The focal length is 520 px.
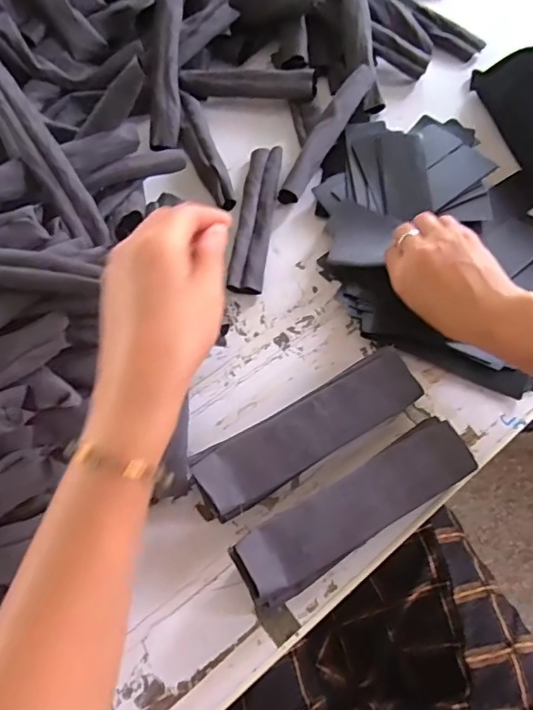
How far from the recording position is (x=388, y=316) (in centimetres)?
46.8

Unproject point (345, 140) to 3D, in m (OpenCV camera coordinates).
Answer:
(0.086, -0.234, 0.567)

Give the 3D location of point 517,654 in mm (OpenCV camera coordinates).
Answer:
(229, 273, 475)

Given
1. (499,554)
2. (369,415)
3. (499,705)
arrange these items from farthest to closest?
(499,554) > (499,705) > (369,415)

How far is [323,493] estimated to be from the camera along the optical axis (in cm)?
38.2

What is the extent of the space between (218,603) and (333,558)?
0.092 meters

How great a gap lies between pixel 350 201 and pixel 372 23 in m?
0.258

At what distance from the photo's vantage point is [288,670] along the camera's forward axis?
1.594ft

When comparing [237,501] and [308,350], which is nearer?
[237,501]

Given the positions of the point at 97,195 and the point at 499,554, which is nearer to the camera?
the point at 97,195

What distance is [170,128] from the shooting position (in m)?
0.589

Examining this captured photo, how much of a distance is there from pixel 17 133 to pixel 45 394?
22.7 cm

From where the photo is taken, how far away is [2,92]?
1.417 feet

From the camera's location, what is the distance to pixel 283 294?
50.8 centimetres

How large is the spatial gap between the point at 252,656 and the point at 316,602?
5.7cm

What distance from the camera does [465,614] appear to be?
18.68 inches

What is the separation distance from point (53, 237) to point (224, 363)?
0.590 ft

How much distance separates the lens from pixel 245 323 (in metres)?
0.495

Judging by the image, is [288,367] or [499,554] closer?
[288,367]

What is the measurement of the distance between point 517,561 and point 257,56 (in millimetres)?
1088

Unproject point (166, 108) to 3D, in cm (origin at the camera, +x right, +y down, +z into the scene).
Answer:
(-11.3, -27.8, 58.8)

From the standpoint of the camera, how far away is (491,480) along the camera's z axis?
1.165 metres

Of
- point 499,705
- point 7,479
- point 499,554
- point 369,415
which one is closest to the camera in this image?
point 7,479
